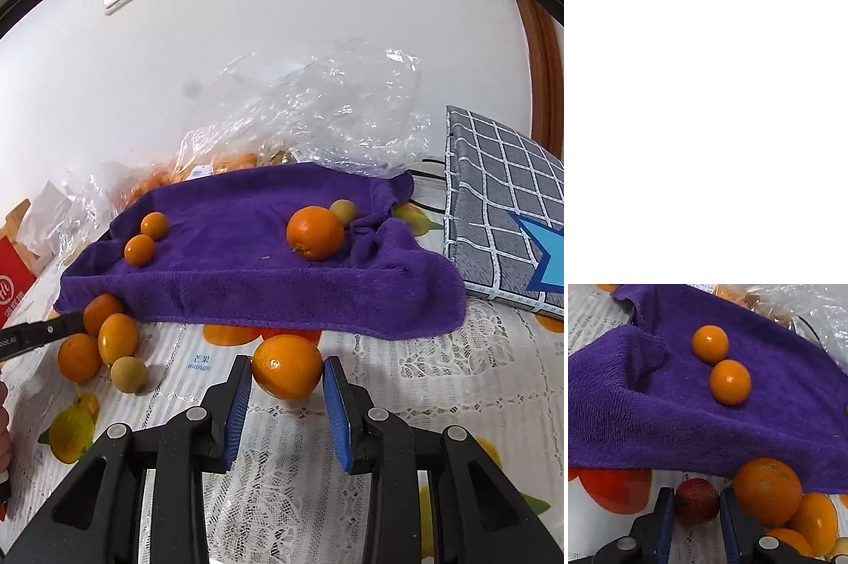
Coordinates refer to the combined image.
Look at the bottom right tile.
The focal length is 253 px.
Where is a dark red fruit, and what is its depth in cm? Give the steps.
Pixel: (696, 500)
Opposite edges: (695, 477), (698, 524)
Apparent size = sqrt((698 - 695)^2 + (524 - 477)^2) = 47 px
Physical size: about 2.3 cm
Depth = focal length * physical size / apparent size = 253 * 2.3 / 47 = 12.4 cm
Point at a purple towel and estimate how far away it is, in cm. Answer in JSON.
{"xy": [660, 401], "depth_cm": 11.8}
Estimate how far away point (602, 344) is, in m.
0.13
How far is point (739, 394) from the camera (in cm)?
18.0
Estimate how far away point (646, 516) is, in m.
0.09
